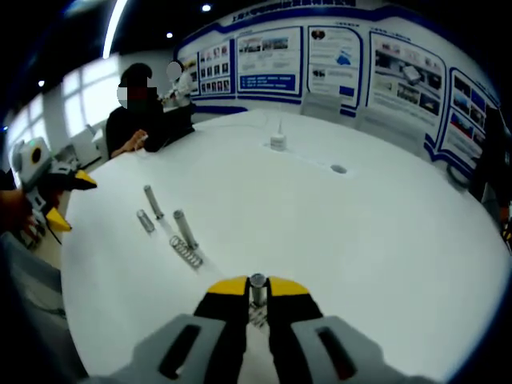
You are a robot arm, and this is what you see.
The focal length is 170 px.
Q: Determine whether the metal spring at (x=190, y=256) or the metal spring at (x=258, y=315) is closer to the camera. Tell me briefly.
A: It looks like the metal spring at (x=258, y=315) is nearer.
